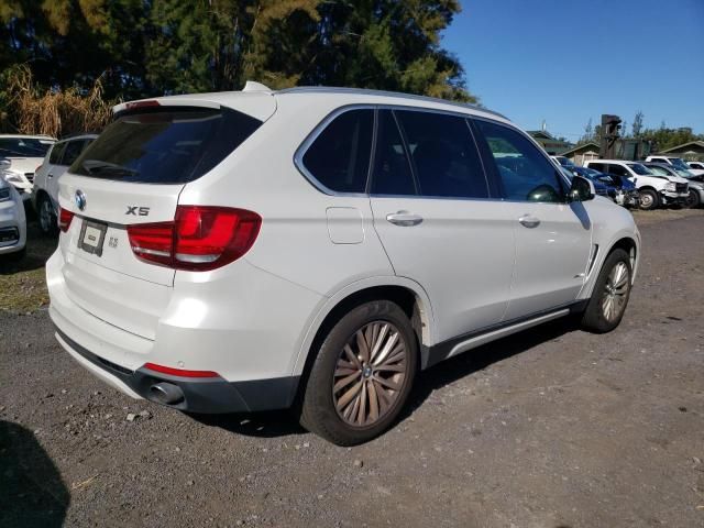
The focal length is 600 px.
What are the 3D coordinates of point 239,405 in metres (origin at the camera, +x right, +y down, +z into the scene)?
(-0.51, 0.64, 2.73)

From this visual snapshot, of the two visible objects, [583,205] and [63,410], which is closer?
[63,410]

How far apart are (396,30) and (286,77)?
738 cm

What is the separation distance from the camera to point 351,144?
3.13 metres

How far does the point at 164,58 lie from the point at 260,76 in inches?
135

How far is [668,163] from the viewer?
32531 mm

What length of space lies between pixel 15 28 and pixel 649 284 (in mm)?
20414

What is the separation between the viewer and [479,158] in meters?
3.87

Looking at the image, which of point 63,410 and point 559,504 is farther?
point 63,410

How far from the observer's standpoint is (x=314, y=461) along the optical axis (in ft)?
10.1

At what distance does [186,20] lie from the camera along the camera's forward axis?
21.0 metres

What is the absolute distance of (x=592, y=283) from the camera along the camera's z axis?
4.95 metres

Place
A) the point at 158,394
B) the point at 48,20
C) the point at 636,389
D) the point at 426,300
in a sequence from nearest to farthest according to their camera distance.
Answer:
the point at 158,394, the point at 426,300, the point at 636,389, the point at 48,20

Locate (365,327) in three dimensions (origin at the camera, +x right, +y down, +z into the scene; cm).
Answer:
(7, 33, 311)

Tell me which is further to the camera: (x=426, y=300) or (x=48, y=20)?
(x=48, y=20)

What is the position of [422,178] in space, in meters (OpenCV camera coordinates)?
(0.41, -0.49, 3.43)

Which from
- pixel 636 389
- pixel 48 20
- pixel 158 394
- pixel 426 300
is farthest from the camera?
pixel 48 20

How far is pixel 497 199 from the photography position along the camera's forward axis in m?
3.87

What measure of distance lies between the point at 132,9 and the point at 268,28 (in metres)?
4.74

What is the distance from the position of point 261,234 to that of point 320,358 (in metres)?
0.70

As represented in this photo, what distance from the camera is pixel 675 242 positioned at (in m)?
13.1

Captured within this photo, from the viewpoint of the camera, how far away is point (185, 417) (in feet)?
11.4

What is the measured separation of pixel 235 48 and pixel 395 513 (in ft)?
72.2
